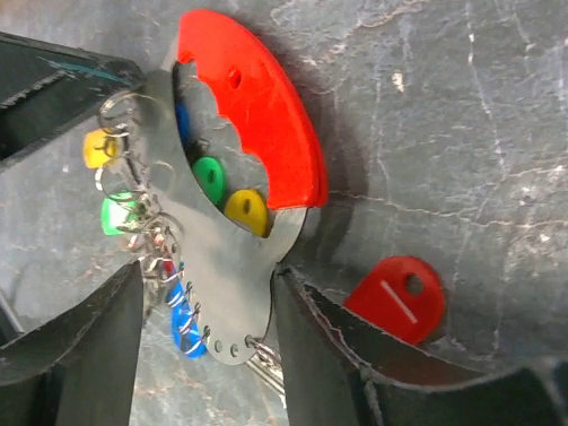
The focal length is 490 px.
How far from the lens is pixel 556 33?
11.0cm

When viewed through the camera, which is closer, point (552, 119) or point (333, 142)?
point (552, 119)

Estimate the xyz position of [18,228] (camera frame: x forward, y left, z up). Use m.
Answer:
(0.428, 0.249, -0.015)

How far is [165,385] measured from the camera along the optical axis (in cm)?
22.8

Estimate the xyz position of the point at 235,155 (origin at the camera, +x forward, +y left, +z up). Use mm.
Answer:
(188, 19, 22)

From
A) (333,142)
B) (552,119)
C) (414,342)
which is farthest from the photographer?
(333,142)

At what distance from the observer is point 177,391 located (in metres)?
0.22

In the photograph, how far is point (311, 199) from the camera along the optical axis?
146 millimetres

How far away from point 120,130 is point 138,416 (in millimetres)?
152

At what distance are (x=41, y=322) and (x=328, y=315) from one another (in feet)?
1.15

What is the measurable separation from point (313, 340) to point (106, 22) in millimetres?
251

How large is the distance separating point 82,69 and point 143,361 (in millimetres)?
149

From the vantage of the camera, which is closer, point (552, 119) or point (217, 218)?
point (552, 119)

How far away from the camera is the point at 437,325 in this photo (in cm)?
12.8

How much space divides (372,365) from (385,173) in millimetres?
71

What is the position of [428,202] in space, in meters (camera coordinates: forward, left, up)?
(0.130, -0.036, 0.003)

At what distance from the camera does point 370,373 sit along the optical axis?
2.92 inches

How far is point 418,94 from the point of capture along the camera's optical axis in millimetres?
132

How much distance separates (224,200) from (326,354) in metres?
0.11

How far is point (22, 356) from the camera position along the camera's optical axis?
0.07 meters

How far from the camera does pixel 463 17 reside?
0.406 feet

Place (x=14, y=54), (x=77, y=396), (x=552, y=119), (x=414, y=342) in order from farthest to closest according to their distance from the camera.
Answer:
(x=14, y=54) > (x=414, y=342) > (x=552, y=119) > (x=77, y=396)

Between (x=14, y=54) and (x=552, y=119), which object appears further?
(x=14, y=54)
